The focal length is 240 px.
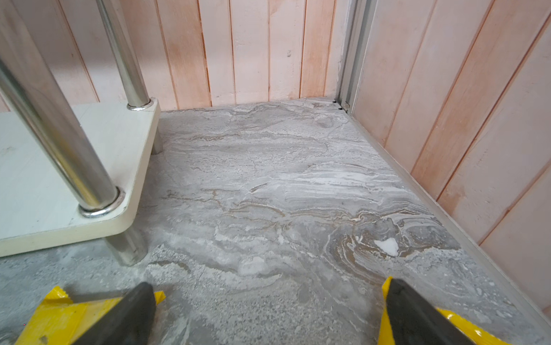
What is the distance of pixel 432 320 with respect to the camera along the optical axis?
0.253 feet

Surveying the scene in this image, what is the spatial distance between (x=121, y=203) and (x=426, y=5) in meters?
0.422

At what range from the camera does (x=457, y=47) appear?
29.0cm

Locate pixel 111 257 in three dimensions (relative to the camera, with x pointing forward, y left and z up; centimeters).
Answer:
(21.9, 15.2, -7.3)

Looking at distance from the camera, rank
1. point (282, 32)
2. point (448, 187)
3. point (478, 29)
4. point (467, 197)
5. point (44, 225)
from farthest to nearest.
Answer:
1. point (282, 32)
2. point (448, 187)
3. point (467, 197)
4. point (478, 29)
5. point (44, 225)

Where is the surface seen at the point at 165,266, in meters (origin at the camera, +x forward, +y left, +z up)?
(0.214, 0.100, -0.078)

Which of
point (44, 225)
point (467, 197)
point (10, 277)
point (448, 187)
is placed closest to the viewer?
point (44, 225)

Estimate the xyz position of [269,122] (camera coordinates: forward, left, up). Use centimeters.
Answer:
(40.2, 1.2, 8.1)

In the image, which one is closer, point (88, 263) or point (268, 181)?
point (88, 263)

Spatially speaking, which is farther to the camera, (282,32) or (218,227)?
(282,32)

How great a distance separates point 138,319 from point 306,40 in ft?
1.550

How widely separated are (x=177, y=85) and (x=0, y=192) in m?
0.307

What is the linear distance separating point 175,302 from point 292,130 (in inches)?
10.69

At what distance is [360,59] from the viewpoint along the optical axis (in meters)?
0.452

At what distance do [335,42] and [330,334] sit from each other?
454mm

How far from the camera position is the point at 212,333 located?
0.179 meters

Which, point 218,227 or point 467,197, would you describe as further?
point 467,197

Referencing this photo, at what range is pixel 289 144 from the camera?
35.7 centimetres

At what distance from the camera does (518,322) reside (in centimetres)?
19.2

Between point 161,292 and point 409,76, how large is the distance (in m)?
0.409

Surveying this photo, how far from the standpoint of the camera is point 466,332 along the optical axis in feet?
0.549

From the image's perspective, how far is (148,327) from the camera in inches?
3.57

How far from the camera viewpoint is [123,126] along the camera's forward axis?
0.844 ft
